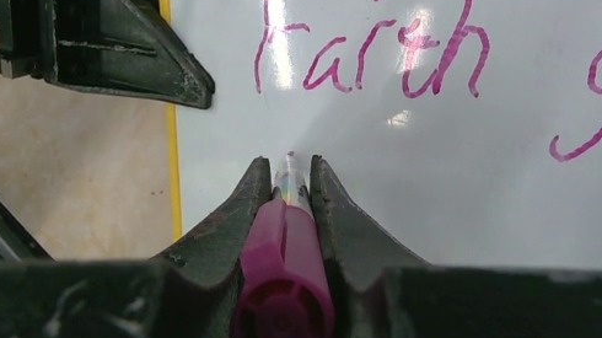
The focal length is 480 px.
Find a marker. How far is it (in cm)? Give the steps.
Position in the image: (284, 315)
Endpoints: (241, 261), (325, 274)
Apparent size = √((325 - 241)² + (274 - 261)²) = 85 px
True size ≈ 1.3 cm
Depth = focal length × true size / apparent size = 480 × 1.3 / 85 = 7.3 cm
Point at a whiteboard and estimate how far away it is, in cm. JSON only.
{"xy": [480, 49], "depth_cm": 17.4}
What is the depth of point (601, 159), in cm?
16.3
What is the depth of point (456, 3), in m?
0.17
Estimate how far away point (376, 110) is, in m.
0.20
